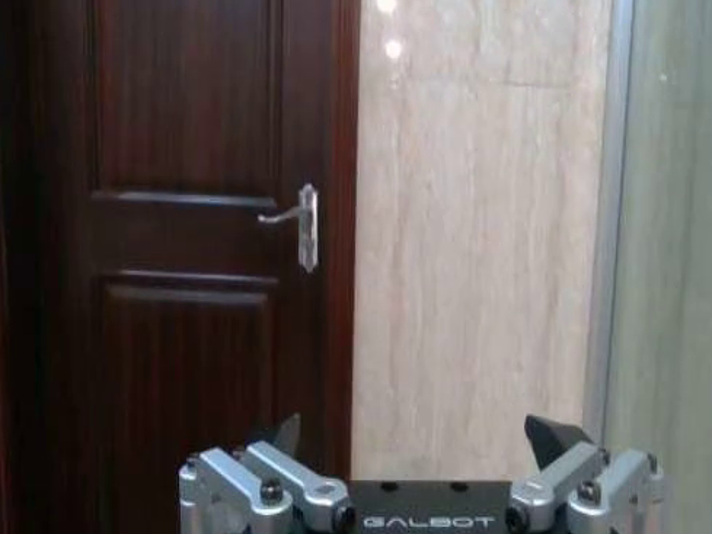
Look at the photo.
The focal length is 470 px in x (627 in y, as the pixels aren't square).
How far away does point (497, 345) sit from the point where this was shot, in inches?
39.2 in.
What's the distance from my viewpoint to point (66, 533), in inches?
48.9 in.
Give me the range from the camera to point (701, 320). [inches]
26.6 in.
